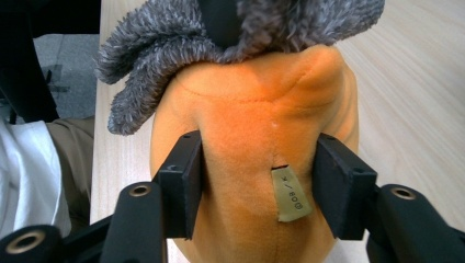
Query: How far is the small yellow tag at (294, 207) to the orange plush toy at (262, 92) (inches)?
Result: Somewhere around 1.7 in.
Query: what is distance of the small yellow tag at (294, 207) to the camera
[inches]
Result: It's 3.1 in away.
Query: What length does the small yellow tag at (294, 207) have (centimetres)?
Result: 2.1 cm or so.
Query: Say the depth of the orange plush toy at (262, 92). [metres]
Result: 0.088 m, roughly.
